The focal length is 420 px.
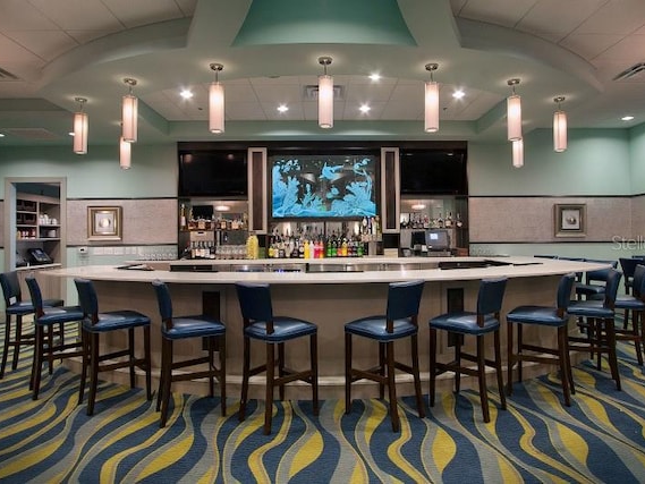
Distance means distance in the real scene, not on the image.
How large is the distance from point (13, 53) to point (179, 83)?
1.69 m

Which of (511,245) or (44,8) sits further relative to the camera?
(511,245)

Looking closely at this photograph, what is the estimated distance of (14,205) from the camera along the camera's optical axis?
25.2ft

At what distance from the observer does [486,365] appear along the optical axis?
3479 millimetres

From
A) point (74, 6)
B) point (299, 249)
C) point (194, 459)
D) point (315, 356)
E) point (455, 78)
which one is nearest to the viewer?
point (194, 459)

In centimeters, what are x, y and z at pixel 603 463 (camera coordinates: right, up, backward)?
(168, -132, -246)

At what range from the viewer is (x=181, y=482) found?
2377 millimetres

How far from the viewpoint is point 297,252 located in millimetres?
7175

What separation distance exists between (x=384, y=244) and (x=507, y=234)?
218cm

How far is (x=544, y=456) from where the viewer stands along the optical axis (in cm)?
255

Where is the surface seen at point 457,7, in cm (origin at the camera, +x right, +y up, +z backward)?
(119, 207, -368)

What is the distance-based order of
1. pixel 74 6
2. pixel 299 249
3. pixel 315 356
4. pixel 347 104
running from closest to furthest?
pixel 315 356 < pixel 74 6 < pixel 347 104 < pixel 299 249

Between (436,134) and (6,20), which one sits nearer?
(6,20)

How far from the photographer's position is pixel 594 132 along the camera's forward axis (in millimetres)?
7317

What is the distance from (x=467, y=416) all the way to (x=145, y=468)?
7.26 feet

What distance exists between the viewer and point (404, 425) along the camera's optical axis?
299 centimetres

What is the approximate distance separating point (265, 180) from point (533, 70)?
171 inches

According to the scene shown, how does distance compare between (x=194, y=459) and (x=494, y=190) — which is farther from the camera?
(x=494, y=190)

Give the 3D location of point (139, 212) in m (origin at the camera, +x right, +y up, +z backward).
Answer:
(-3.17, 0.51, -7.39)

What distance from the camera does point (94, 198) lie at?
7.45m

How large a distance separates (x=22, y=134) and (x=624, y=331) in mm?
8520

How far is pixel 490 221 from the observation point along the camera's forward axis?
733 centimetres

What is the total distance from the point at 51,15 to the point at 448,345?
15.0ft
